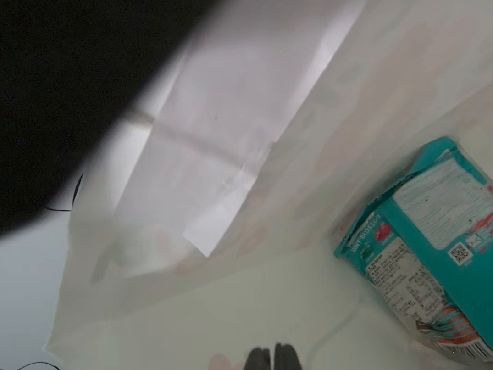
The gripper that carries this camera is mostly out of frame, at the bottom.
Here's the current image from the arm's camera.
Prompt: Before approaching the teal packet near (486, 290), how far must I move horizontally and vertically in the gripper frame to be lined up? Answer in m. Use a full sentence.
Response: The sideways and vertical offset from the gripper's axis to the teal packet near (486, 290) is 0.136 m right and 0.056 m down.

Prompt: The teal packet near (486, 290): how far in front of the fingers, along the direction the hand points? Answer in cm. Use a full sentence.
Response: Ignoring sideways offset, the teal packet near (486, 290) is ahead of the fingertips along the gripper's pointing direction by 8.6 cm.

